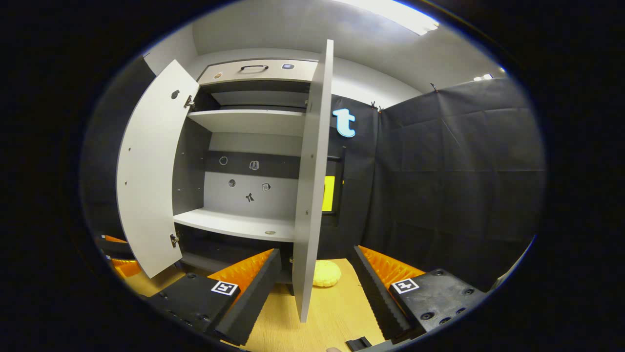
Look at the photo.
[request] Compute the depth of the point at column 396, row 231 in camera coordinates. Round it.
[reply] It's 91 centimeters away.
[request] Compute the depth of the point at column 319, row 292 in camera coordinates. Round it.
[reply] It's 57 centimeters away.
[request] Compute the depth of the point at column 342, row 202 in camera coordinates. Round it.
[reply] It's 111 centimeters away.
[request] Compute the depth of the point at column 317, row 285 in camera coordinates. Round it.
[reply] It's 61 centimeters away.
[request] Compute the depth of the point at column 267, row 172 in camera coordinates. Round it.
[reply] It's 70 centimeters away.
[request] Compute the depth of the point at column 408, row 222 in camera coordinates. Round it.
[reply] It's 85 centimeters away.
